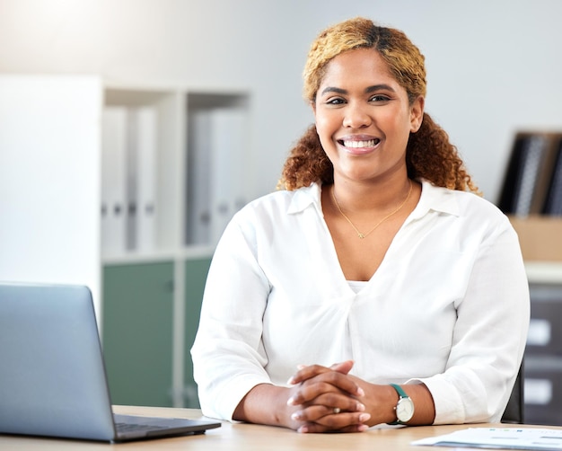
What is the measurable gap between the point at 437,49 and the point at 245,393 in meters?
3.82

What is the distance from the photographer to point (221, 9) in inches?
252

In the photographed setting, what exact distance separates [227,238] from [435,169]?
445 millimetres

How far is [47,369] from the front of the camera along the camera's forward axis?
205cm

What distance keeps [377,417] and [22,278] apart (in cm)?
312

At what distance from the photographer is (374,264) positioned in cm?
278

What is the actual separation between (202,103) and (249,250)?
3.38m

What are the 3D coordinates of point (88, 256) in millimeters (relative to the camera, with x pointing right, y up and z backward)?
(-664, -107, -5203)

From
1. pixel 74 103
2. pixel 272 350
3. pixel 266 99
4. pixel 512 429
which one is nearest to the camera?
pixel 512 429

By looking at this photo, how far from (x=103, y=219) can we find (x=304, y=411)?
10.5ft

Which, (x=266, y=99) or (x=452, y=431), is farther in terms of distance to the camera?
(x=266, y=99)

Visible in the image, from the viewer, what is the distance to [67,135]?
5.19m

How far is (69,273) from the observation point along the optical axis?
523 centimetres

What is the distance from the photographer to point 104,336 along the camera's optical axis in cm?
536

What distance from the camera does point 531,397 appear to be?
18.2ft

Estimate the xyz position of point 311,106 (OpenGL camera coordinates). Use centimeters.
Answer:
(6, 24, -300)

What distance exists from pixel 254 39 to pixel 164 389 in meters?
1.62

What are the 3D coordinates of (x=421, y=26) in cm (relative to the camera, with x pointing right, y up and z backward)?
(57, 81, -613)

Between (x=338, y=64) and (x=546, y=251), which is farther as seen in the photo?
(x=546, y=251)

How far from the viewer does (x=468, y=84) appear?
6088 mm

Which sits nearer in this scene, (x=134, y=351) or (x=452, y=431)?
(x=452, y=431)

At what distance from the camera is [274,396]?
242 centimetres

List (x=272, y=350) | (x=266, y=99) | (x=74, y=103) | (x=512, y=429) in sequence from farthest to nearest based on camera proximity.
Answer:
(x=266, y=99)
(x=74, y=103)
(x=272, y=350)
(x=512, y=429)
